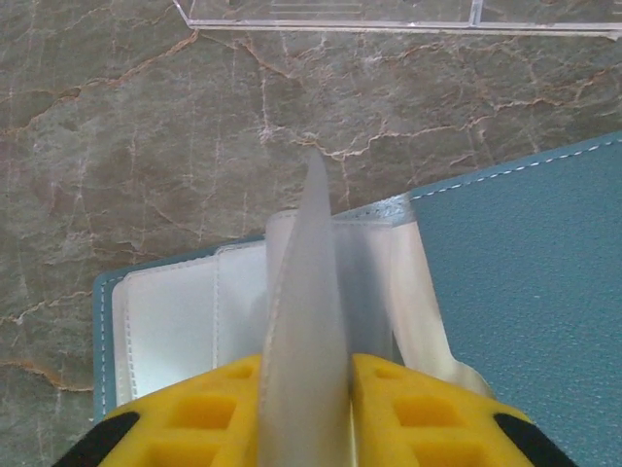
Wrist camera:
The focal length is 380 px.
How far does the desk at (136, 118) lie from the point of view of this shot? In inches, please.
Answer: 5.4 inches.
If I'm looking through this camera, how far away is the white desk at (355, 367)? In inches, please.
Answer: This image doesn't seem to have a white desk in it.
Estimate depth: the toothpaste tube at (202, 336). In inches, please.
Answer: I don't see any toothpaste tube in this image.
